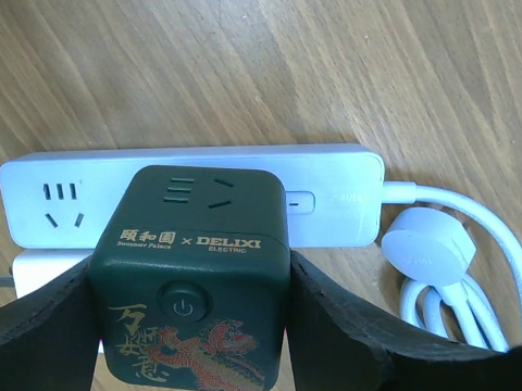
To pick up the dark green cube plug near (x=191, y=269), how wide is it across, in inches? 2.2
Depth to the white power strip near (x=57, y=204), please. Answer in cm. 20.0
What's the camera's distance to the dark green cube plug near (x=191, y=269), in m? 0.114
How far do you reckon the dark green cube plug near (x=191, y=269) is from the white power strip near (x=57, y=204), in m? 0.110
